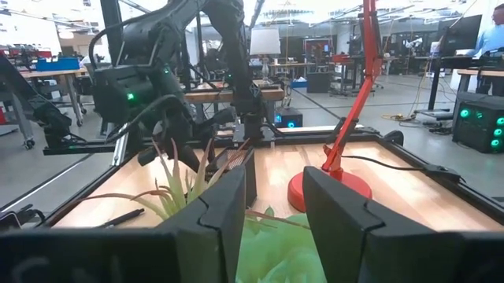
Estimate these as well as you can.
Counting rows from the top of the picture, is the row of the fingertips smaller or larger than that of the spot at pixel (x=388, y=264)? smaller
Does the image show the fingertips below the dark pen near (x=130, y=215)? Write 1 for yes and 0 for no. 0
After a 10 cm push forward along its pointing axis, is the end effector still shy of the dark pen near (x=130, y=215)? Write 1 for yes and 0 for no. 1
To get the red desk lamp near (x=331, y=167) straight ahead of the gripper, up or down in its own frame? down
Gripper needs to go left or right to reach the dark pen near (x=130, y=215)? left
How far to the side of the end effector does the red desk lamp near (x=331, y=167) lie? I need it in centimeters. right by 13.1 cm
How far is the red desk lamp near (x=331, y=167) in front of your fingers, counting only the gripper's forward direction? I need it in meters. 0.317 m
